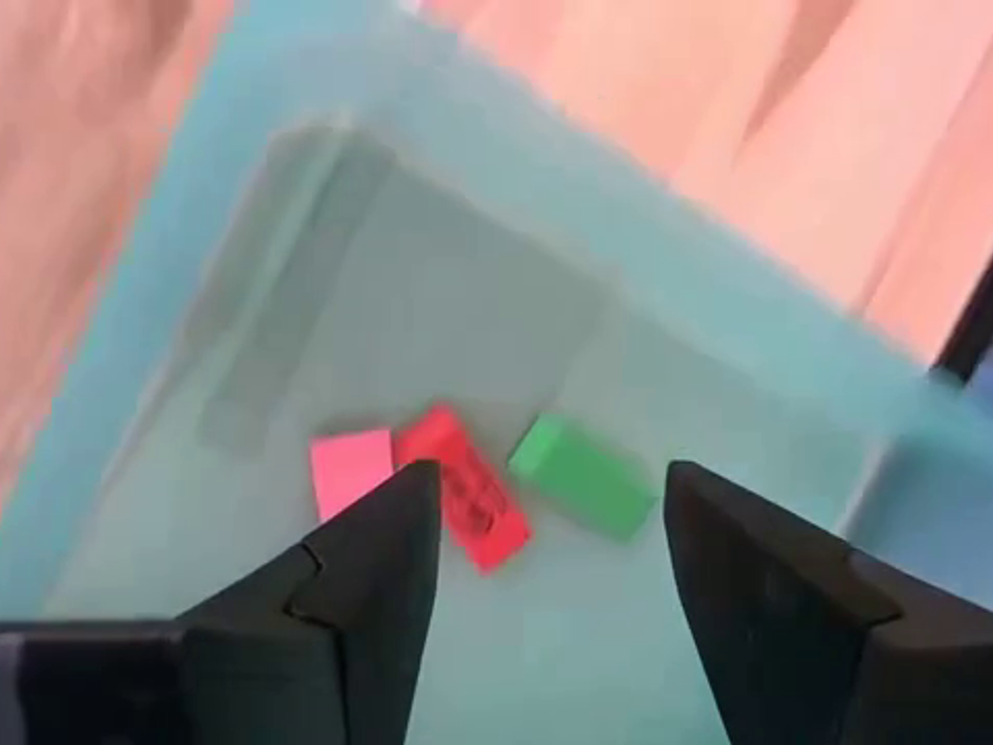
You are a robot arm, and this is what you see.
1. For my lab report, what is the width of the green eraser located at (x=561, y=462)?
Close to 2.4 centimeters.
